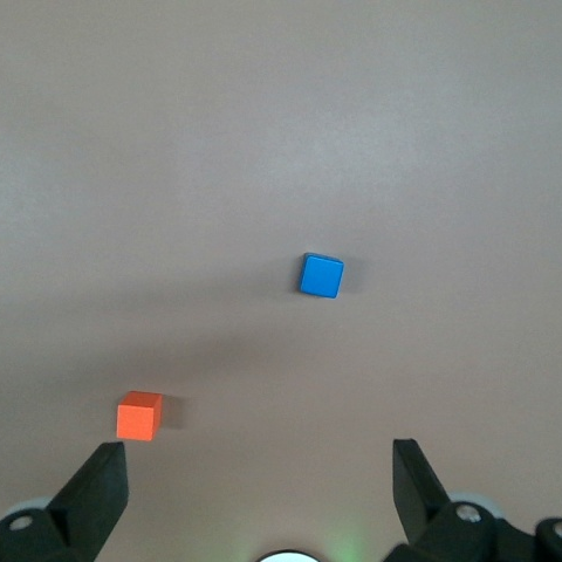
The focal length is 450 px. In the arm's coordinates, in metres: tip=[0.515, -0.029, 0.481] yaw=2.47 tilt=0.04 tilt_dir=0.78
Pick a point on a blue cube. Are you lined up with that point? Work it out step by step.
Blue cube: pixel (320, 275)
Spot straight below the gripper: (280, 272)
Error right in the picture ≈ 0.054 m
Error up in the picture ≈ 0.001 m
Picture right, in the arm's axes = (cos(yaw), sin(yaw)) = (cos(2.47), sin(2.47)) = (-0.783, 0.622)
Picture up, in the arm's axes = (-sin(yaw), cos(yaw)) = (-0.622, -0.783)
Move = error right * picture right + error up * picture up = 0.054 * (-0.783, 0.622) + 0.001 * (-0.622, -0.783) = (-0.043, 0.033) m
Goal = tip + move = (0.515, -0.029) + (-0.043, 0.033) = (0.472, 0.004) m
Distance to move = sqrt((-0.043)^2 + 0.033^2) = 0.054 m
Lined up (within 0.02 m)? 0.054 >= 0.02, so no
